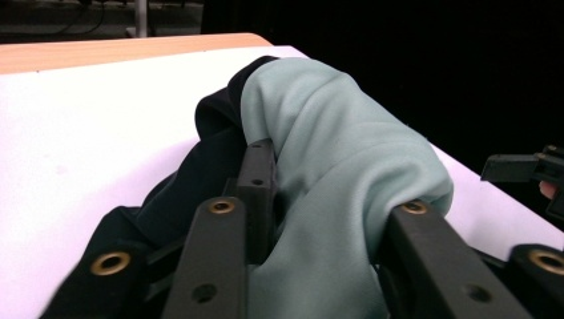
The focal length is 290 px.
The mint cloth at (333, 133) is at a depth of 95mm.
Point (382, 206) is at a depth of 75mm.
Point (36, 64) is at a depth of 327mm.
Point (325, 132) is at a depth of 97mm.
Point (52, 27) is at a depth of 1487mm.
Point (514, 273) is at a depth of 61mm.
